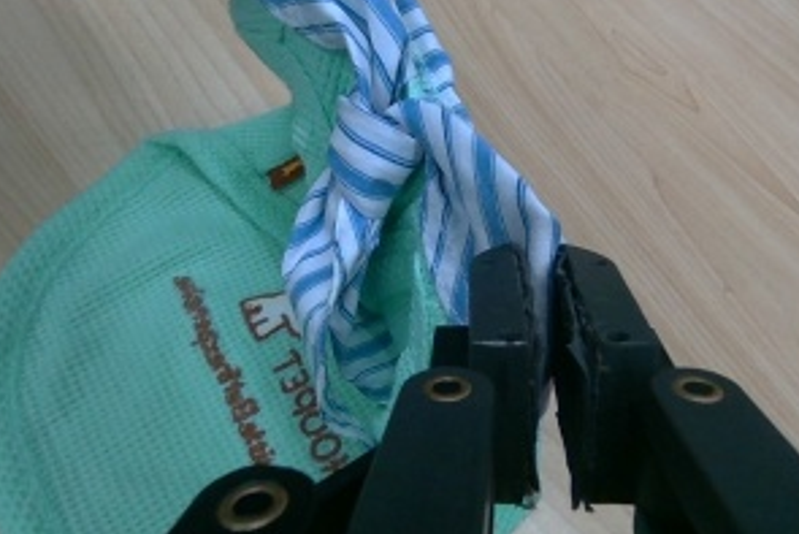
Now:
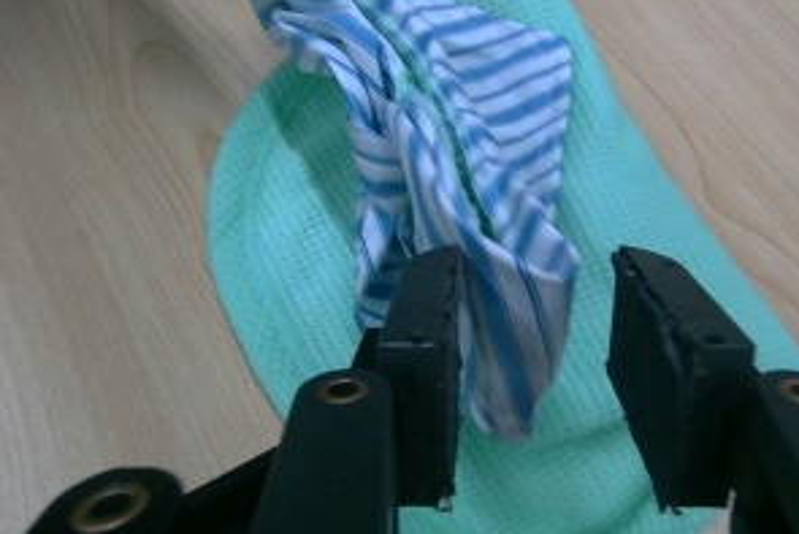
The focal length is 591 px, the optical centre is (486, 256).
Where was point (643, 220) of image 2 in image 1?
hidden
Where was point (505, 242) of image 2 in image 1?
moved
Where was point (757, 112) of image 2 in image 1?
hidden
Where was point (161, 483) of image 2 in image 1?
on the gripper
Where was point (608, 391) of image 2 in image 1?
out of view
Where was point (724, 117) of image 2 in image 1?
hidden
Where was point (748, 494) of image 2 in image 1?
on the gripper
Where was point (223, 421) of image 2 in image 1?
out of view
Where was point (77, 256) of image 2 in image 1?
out of view
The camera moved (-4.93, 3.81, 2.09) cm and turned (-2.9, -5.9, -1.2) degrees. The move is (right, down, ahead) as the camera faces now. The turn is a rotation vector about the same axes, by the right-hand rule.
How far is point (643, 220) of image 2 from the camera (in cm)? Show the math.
In image 1: hidden, so can't triangulate
Depth ≈ 16.2 cm
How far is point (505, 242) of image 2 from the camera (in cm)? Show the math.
In image 1: it moved, so can't triangulate
Depth ≈ 11.3 cm
